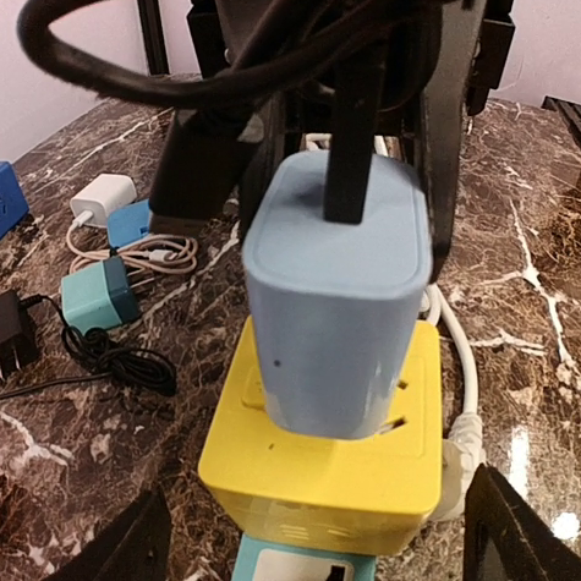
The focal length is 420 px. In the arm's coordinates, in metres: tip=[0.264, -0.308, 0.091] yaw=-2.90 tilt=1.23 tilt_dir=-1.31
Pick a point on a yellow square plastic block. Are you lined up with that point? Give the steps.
Yellow square plastic block: at (340, 495)
Spot straight below the gripper: (296, 511)
Error right in the image ≈ 0.011 m
Error up in the image ≈ 0.001 m
Image right, in the arm's axes = (cos(yaw), sin(yaw)) = (cos(-2.90), sin(-2.90)) = (-0.971, -0.239)
Image up, in the arm's axes = (-sin(yaw), cos(yaw)) = (0.239, -0.971)
Move = error right × image right + error up × image up = 0.011 × (-0.971, -0.239) + 0.001 × (0.239, -0.971) = (-0.010, -0.004) m
New position = tip + move = (0.264, -0.308) + (-0.010, -0.004) = (0.254, -0.312) m
Distance to move = √((-0.010)² + (-0.004)²) = 0.011 m
Lined up (within 0.02 m)? 0.011 < 0.02, so yes
